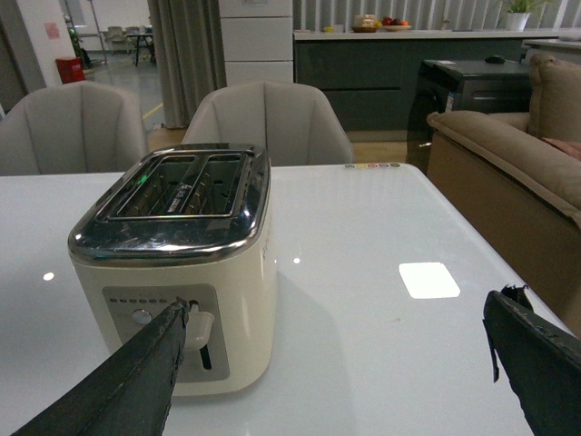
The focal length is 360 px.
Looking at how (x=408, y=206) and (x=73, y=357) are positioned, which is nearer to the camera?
(x=73, y=357)

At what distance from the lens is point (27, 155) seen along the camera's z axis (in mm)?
1041

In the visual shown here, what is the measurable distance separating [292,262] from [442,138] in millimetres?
1440

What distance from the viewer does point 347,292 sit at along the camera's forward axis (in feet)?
1.63

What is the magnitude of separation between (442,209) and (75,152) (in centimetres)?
101.8

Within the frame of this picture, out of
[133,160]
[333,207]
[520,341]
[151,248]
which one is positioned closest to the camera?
[520,341]

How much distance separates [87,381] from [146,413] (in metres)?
0.02

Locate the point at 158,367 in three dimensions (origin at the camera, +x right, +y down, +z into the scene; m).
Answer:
(-0.030, 0.033, 0.082)

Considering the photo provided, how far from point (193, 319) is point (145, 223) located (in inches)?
3.26

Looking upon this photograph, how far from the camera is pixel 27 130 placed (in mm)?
1032

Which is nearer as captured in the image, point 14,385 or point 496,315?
point 496,315

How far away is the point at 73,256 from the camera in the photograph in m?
0.26

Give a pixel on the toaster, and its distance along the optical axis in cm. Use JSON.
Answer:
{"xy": [177, 263], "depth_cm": 25.3}

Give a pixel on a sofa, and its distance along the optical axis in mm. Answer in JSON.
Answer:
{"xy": [507, 154], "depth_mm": 1243}

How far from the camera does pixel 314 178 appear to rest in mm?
822

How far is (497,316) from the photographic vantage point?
94 mm

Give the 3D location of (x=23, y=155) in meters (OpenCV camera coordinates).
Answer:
(-0.772, -0.192, 1.028)

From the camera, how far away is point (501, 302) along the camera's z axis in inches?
3.62

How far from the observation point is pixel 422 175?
0.83 m
